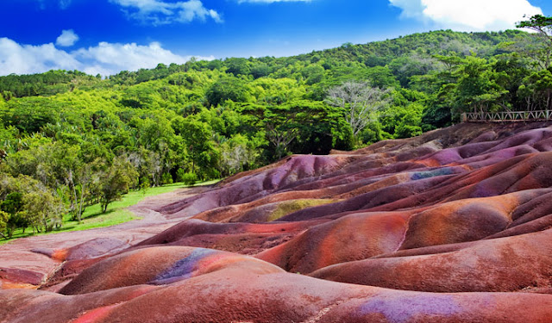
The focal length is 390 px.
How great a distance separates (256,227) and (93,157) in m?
28.6

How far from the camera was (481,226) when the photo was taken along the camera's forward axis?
508 inches

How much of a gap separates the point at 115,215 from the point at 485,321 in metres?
40.7

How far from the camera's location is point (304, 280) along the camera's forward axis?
778 centimetres

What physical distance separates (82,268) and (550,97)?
1918 inches

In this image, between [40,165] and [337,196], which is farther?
[40,165]

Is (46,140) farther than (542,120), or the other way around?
(46,140)

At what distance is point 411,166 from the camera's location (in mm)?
33656

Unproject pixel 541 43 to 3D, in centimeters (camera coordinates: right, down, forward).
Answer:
(3754, -1672, 5569)

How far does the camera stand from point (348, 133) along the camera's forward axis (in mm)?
58500

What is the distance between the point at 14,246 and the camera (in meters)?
27.5

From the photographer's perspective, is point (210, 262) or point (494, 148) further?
point (494, 148)

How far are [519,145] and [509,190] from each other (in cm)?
1858

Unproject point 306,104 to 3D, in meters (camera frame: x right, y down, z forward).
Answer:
(4.12, -7.66, 52.94)

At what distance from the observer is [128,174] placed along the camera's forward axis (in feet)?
154

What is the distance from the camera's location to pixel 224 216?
3141 cm

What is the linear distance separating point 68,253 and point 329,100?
57.8m

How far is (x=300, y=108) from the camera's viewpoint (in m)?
52.8

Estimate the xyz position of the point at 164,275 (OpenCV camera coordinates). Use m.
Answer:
(-3.24, 3.30, 11.41)

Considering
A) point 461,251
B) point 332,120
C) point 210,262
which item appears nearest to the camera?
point 461,251

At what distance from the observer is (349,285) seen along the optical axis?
7.39 meters

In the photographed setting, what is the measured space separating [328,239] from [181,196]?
38493 mm

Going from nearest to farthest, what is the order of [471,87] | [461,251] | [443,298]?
[443,298]
[461,251]
[471,87]
